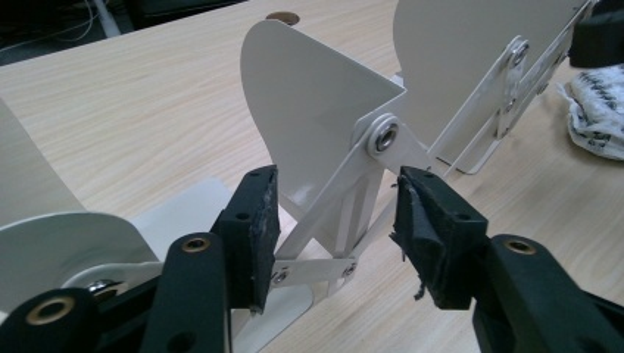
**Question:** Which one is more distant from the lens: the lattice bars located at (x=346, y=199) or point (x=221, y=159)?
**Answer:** point (x=221, y=159)

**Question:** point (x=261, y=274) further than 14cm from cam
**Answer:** No

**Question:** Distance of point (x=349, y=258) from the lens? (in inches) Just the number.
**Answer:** 6.5

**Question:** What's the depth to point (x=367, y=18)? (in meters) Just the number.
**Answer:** 0.475

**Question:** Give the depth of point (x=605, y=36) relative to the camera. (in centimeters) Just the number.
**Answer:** 15.1

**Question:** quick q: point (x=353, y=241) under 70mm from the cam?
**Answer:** No

